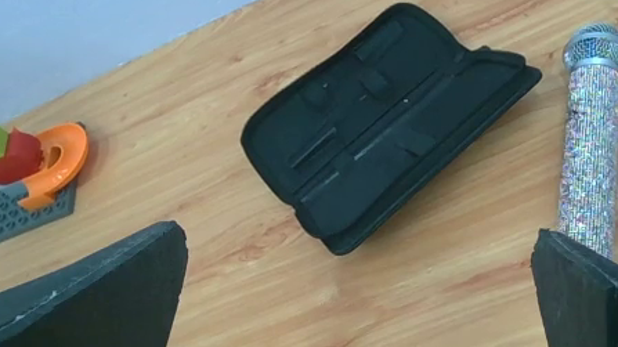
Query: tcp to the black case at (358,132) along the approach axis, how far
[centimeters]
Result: 28.7cm.
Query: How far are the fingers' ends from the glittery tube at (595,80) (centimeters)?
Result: 35.1cm.
